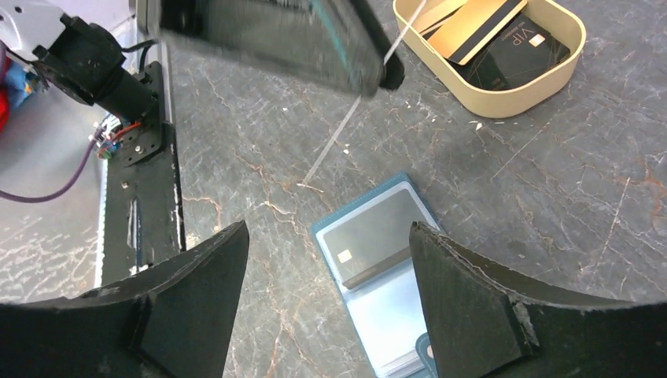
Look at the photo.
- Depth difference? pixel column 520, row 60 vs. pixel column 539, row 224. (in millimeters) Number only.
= 42
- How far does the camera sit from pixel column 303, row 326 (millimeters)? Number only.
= 294
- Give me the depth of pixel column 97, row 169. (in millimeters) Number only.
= 503
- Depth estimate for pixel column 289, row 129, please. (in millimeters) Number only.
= 399
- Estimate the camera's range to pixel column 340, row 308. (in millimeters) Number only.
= 290
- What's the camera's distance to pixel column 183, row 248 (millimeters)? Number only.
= 382
